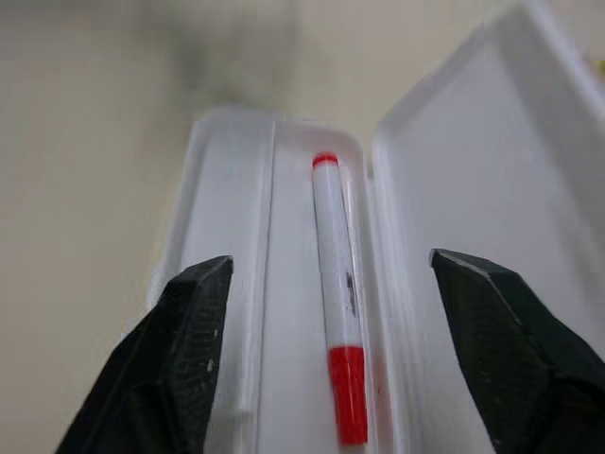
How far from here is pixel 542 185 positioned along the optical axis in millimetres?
118

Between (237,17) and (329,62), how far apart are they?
0.075m

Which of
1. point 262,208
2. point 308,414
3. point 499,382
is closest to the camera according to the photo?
point 499,382

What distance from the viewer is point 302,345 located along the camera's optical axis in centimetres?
15.3

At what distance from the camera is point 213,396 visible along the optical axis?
0.268ft

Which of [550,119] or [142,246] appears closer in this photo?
[550,119]

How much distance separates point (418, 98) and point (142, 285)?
0.164m

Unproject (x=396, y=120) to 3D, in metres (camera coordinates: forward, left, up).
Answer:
(0.215, -0.057, 0.062)

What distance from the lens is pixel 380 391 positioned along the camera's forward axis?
151 mm

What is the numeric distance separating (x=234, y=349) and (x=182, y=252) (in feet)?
0.155

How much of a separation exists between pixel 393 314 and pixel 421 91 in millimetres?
119

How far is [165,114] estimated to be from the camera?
20.0cm

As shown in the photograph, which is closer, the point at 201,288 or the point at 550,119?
the point at 201,288

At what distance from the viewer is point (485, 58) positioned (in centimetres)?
15.7

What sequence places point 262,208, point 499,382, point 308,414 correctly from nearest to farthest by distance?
point 499,382 → point 308,414 → point 262,208

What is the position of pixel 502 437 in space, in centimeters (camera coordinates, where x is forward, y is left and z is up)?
(7.0, -3.9, -4.0)

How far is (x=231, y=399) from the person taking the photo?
13.6 cm

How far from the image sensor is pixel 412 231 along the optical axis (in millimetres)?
178

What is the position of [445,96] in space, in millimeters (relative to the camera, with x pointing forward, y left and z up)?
(176, -70, 63)

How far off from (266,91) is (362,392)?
0.587 feet

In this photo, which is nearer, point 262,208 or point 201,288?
point 201,288

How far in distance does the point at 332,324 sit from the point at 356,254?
0.041m

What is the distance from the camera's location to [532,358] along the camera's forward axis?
0.061m
